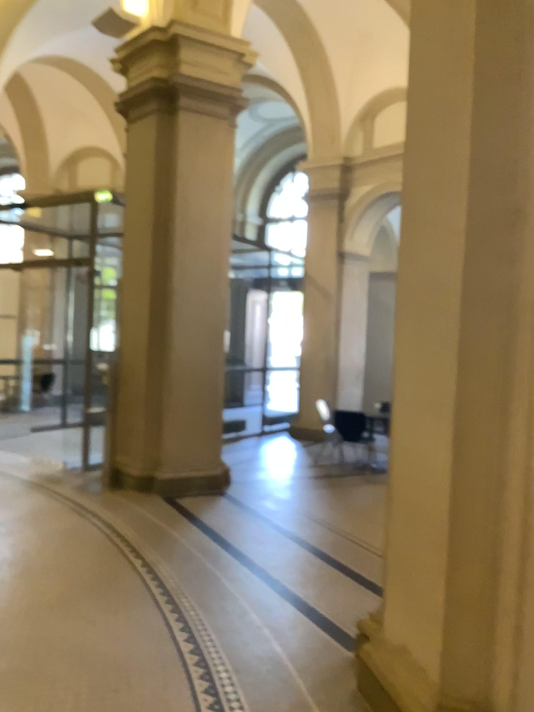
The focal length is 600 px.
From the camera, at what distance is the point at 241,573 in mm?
4105

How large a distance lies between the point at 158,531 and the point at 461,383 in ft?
10.7

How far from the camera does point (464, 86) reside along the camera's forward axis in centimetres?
229

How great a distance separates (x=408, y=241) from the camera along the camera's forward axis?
8.68 ft

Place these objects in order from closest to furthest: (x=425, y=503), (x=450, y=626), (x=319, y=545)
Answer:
(x=450, y=626) < (x=425, y=503) < (x=319, y=545)

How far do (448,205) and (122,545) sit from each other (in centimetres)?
344

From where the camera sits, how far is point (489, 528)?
224 centimetres

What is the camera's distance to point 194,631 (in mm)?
3260

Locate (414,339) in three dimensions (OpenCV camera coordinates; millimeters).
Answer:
(642, -38, 2588)

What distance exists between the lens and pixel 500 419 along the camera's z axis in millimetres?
2211

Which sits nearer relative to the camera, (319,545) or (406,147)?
(406,147)

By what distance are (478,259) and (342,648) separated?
2.17m

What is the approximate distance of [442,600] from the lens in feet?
7.47

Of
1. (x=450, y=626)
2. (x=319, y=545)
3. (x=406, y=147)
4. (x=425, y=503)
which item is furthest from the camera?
(x=319, y=545)

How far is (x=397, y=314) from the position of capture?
8.95 ft

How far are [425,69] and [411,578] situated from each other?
2.20 metres

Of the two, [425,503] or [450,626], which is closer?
[450,626]

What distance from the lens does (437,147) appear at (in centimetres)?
249

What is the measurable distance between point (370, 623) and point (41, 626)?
178cm

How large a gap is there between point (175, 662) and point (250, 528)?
2.05m

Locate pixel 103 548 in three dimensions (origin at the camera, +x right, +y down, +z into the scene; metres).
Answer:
(-1.20, 1.47, 4.41)

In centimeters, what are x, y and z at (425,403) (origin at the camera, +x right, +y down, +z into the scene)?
(66, 23, 249)

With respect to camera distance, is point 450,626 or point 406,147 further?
point 406,147
